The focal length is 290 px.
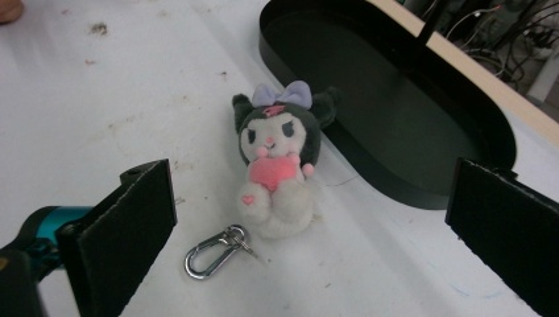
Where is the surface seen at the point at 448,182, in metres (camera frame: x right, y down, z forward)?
(0.151, 0.022, 0.253)

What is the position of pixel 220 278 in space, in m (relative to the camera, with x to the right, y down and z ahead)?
(-0.040, 0.082, 0.197)

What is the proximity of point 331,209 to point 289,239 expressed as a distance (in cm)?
4.3

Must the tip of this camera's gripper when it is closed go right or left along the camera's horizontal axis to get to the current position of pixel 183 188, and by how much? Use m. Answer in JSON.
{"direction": "left", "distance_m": 0.085}

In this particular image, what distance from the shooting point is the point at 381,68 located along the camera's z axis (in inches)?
12.82

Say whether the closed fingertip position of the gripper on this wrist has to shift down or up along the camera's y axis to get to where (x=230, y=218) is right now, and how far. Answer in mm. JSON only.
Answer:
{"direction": "down", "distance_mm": 40}

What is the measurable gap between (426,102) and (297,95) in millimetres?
162

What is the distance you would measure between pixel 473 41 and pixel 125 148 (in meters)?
1.710

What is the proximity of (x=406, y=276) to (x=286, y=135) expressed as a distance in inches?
5.34

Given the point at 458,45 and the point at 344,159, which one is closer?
the point at 344,159

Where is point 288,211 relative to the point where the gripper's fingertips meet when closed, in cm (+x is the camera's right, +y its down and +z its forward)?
(-0.3, 2.6, 6.2)

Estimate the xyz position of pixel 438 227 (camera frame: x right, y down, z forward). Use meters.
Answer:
(0.129, 0.057, 0.232)

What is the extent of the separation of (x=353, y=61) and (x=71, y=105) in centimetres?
29.0

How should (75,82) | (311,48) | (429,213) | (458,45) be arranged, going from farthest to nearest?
(458,45) > (311,48) > (75,82) > (429,213)

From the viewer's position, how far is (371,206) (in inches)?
9.29

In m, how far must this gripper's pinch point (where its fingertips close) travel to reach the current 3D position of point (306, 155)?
0.093

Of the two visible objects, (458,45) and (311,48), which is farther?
(458,45)

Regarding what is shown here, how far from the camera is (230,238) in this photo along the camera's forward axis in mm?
207

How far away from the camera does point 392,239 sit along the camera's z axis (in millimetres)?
223

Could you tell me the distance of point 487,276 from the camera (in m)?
0.214

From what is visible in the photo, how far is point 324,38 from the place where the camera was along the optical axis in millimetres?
342

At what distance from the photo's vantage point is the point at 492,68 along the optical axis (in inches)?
53.20

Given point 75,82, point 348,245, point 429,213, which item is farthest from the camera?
point 75,82

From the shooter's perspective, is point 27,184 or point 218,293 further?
point 27,184

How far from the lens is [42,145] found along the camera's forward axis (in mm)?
237

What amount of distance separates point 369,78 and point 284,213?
0.208m

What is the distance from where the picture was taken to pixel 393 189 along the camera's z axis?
23.1cm
